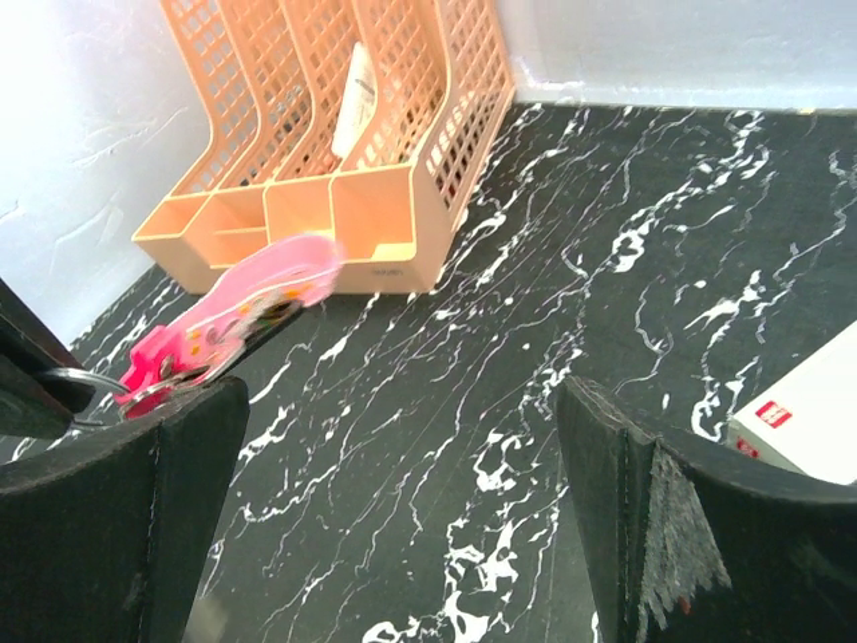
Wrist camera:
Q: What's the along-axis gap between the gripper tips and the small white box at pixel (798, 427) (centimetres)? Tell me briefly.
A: 3.5 cm forward.
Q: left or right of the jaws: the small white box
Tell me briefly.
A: Pretty sure it's right.
